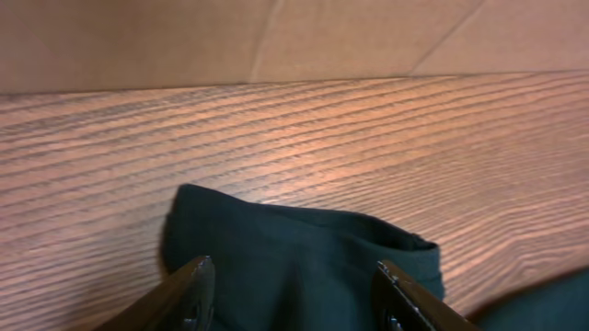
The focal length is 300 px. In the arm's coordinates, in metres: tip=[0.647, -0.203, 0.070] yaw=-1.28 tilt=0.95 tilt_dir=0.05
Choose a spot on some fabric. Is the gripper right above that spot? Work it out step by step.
Fabric: at (295, 256)
Going straight down, the gripper lands at: (249, 286)
Error right in the image ~ 0.024 m
Error up in the image ~ 0.017 m
Image right, in the arm's axes = (cos(yaw), sin(yaw)) = (cos(-1.28), sin(-1.28)) = (0.287, -0.958)
Image up, in the arm's axes = (-sin(yaw), cos(yaw)) = (0.958, 0.287)
Move = error right * image right + error up * image up = 0.024 * (0.287, -0.958) + 0.017 * (0.958, 0.287) = (0.023, -0.018) m
Goal = tip + move = (0.647, -0.203) + (0.023, -0.018) = (0.670, -0.221) m
Length of the move = sqrt(0.023**2 + (-0.018)**2) = 0.029 m
Lined up (within 0.02 m)? 0.029 >= 0.02, so no
